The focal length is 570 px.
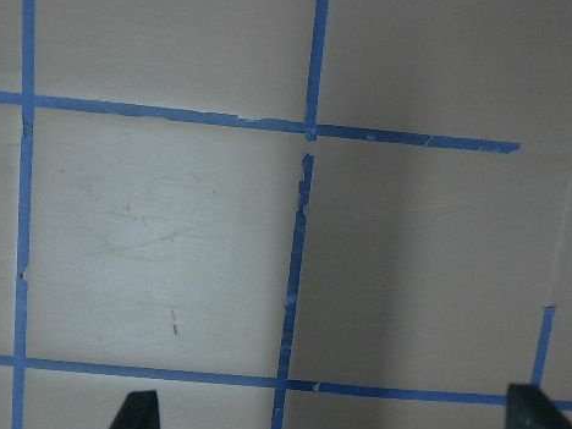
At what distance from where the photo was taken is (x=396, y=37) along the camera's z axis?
1.540 feet

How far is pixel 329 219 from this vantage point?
0.504 meters

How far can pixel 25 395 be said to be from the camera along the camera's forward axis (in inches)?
20.99

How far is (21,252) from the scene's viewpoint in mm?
503

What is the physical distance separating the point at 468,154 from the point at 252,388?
28.9 centimetres

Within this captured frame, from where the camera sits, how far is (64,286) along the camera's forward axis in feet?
1.677

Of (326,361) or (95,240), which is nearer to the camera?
(95,240)

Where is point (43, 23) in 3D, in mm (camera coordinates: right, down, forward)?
(-197, -155, 459)

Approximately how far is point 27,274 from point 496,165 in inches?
16.66

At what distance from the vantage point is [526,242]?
51.5 cm

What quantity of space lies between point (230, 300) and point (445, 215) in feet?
0.677

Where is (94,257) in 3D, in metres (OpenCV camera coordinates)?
(-0.168, 0.037, 0.506)

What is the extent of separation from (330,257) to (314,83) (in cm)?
15.3

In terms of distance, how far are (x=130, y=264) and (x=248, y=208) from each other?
11.6 centimetres

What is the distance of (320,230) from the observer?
506 millimetres

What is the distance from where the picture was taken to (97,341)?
1.718ft

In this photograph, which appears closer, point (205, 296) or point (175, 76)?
point (175, 76)

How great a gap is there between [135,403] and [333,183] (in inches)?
14.88

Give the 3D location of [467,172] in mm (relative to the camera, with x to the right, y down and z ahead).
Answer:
(159, -36, 498)

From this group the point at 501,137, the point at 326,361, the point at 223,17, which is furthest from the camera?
the point at 326,361

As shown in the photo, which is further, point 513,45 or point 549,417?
point 513,45

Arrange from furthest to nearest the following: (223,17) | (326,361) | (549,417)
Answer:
(326,361)
(223,17)
(549,417)

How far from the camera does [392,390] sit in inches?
21.39
